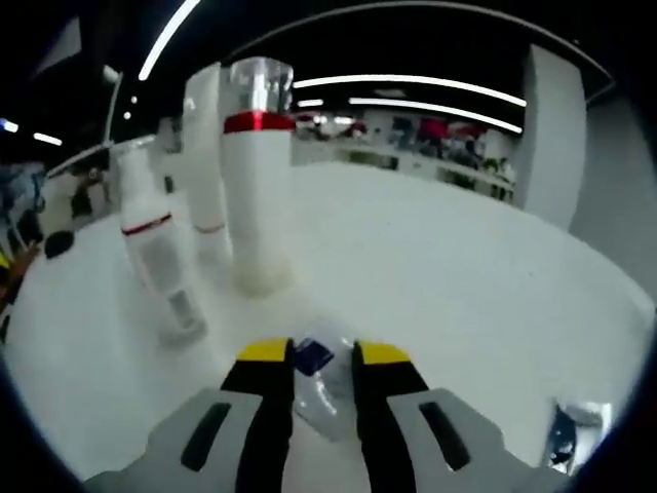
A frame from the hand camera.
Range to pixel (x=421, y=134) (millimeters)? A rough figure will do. 3907 mm
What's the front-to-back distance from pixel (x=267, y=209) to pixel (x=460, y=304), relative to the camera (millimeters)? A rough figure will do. 40 mm
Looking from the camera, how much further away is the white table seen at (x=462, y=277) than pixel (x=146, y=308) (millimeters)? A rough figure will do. 76 mm
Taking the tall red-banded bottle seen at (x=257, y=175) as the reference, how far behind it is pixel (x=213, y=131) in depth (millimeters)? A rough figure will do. 21 mm
